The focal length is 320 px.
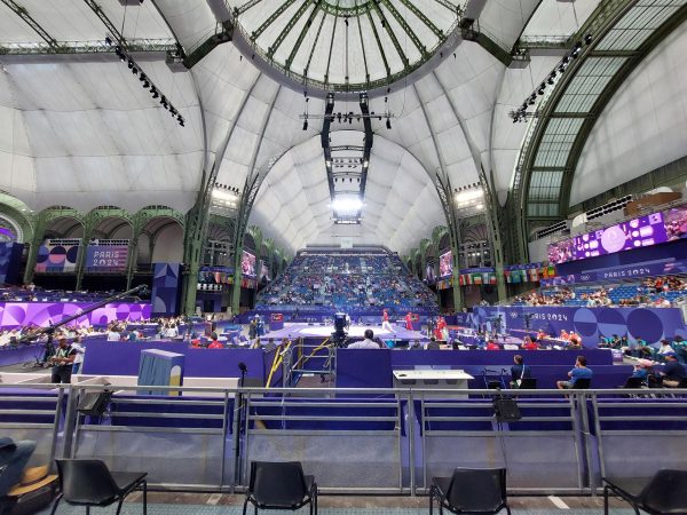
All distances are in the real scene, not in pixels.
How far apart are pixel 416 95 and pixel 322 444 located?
3537cm

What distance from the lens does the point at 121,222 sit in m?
40.7

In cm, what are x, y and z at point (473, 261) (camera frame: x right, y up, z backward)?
(1527, -47, -3709)

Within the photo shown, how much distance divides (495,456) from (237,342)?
42.7 ft

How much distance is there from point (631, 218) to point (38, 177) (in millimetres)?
55085

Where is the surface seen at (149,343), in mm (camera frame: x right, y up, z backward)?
(-7079, -3153, -11516)

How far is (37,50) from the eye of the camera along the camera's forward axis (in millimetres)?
23281

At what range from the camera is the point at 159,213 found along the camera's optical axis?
3631cm

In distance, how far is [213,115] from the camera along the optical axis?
3066cm

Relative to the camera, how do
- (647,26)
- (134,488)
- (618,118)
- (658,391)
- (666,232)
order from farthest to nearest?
(618,118) > (647,26) > (666,232) > (658,391) > (134,488)

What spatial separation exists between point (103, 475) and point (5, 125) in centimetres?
4243

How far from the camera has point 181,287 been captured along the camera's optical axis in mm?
32844

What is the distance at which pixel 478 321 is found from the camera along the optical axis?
26.7m

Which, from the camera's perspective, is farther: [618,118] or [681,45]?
[618,118]

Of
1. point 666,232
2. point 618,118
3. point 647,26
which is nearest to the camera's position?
point 666,232

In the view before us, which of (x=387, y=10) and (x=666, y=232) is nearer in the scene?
(x=666, y=232)

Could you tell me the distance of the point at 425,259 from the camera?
2163 inches

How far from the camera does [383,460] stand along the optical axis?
13.8 ft

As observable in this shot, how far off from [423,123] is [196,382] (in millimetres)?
34196

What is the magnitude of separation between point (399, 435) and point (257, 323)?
1755 cm

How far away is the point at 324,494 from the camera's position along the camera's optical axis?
163 inches

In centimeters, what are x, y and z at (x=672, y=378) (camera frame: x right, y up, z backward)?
(768, -282, -737)
